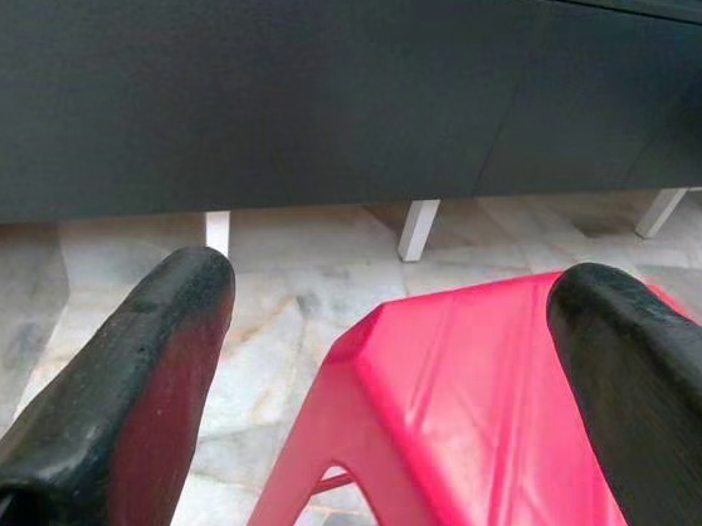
depth to point 565,286: 9.4 centimetres.
depth to point 263,115: 65.9 centimetres.
depth to point 513,370: 29.0 centimetres.
depth to point 555,330: 9.8 centimetres.
depth to point 172,363: 7.2 centimetres.
depth to point 169,347: 7.1 centimetres.
camera-to-point 184,439 distance: 7.8 centimetres.
